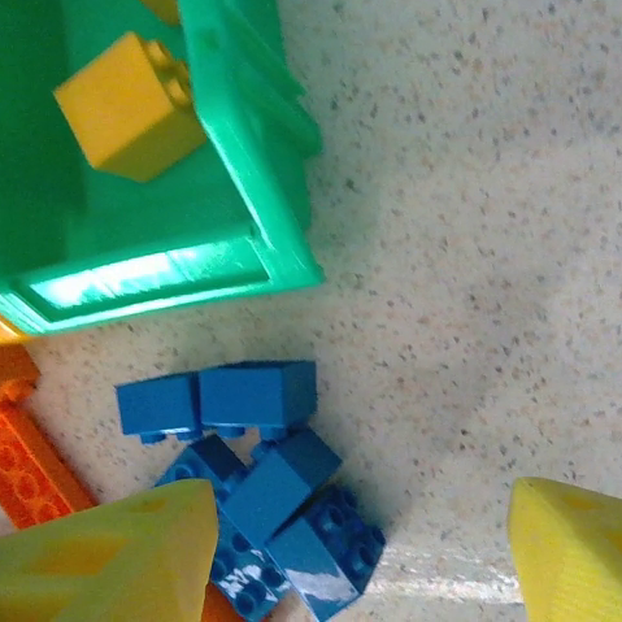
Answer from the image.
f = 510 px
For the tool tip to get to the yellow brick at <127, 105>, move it 3in to the left, 2in up and 5in forward.
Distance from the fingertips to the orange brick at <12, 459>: 8in.
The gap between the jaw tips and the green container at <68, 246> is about 7in.
